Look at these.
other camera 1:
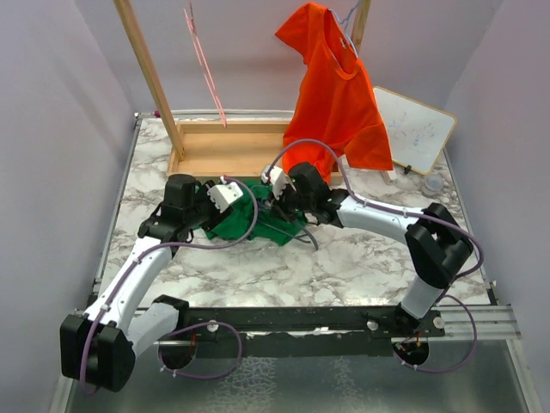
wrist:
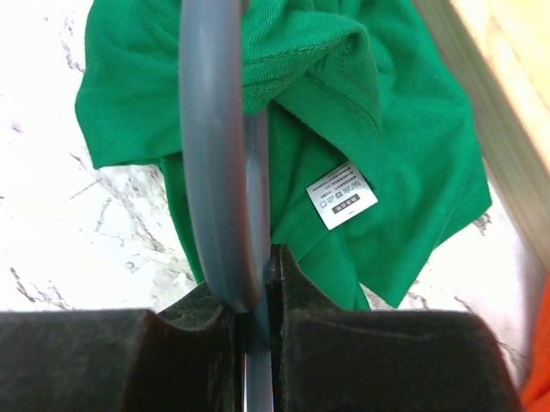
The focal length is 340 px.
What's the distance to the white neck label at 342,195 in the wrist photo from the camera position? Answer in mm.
198 mm
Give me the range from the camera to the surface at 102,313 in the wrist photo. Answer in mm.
34 mm
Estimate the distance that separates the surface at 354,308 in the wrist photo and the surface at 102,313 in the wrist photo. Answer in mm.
187 mm
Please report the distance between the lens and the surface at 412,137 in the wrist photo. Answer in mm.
207 mm
